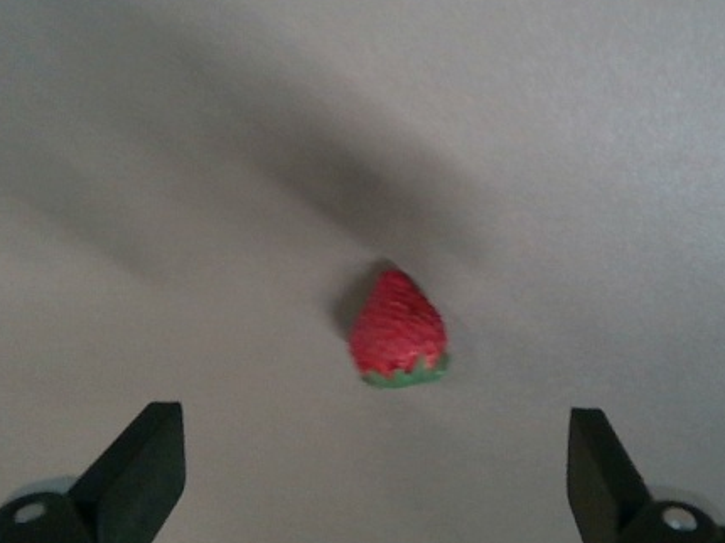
What's the spacing between the jaw tips and the strawberry? Answer: 4.1 cm
